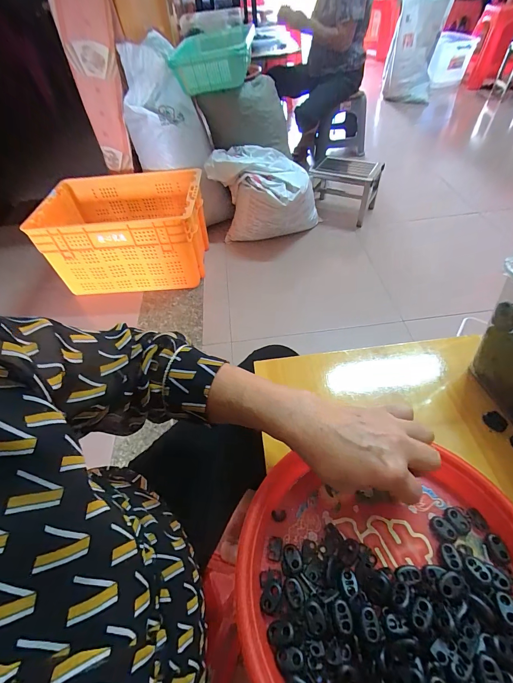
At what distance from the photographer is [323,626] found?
233 millimetres

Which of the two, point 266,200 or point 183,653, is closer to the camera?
point 183,653

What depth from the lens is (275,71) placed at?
182.6 centimetres

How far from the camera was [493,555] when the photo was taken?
261mm

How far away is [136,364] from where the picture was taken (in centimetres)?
29.8

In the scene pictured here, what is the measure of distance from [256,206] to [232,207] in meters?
0.25

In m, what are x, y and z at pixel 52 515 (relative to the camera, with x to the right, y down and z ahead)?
(-0.115, 0.098, 0.176)

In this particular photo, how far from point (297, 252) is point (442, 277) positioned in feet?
2.67

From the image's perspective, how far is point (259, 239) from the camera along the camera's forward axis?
4.830 feet

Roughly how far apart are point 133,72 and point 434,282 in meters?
1.57

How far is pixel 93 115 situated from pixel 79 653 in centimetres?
162.5

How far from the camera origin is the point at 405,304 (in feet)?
5.54

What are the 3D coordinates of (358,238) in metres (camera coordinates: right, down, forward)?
(0.518, -0.525, 1.591)

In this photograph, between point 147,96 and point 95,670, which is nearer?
point 95,670

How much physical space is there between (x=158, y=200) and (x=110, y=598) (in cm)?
144.8

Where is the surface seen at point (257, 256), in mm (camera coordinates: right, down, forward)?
(3, -386, 1419)

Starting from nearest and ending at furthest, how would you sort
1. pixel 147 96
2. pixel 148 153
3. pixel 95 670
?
pixel 95 670, pixel 147 96, pixel 148 153

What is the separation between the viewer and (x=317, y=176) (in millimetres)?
1556

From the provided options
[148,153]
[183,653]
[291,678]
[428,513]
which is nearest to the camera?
[291,678]

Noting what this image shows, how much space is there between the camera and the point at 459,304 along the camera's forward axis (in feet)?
5.36

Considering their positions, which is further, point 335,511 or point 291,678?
point 335,511

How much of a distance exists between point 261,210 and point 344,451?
4.208ft

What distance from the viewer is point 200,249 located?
1.29 meters
